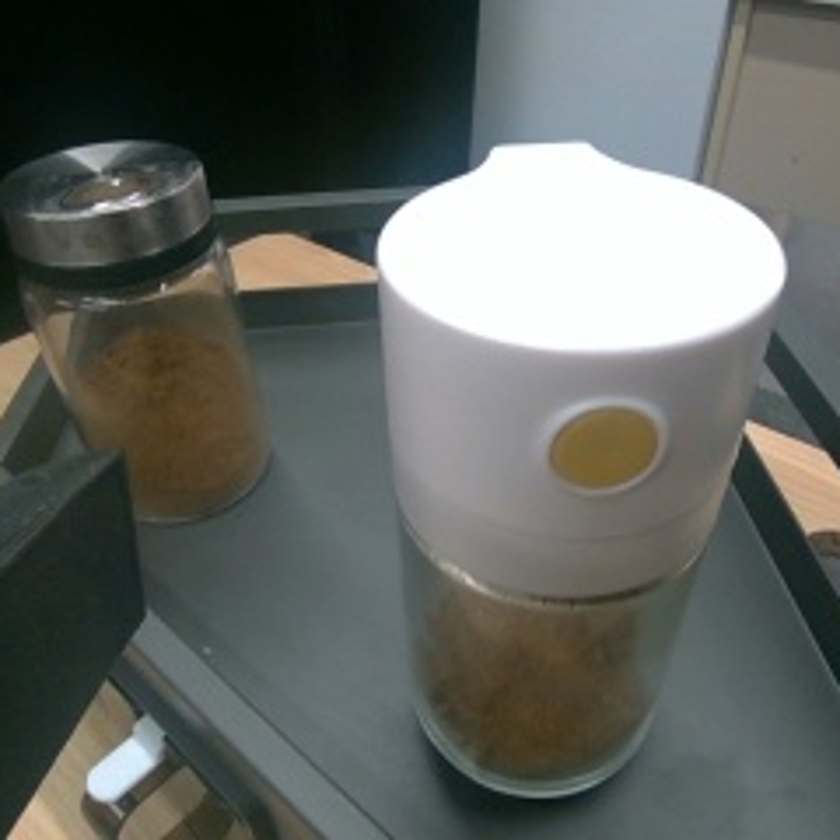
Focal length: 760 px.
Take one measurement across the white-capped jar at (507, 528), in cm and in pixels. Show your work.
Real size ~ 13.0 cm
Edges: (446, 752), (609, 159)
Apparent size = sqrt((609 - 446)**2 + (752 - 159)**2) = 615 px
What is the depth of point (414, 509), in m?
0.130
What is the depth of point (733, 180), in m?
1.504
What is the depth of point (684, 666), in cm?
20.8
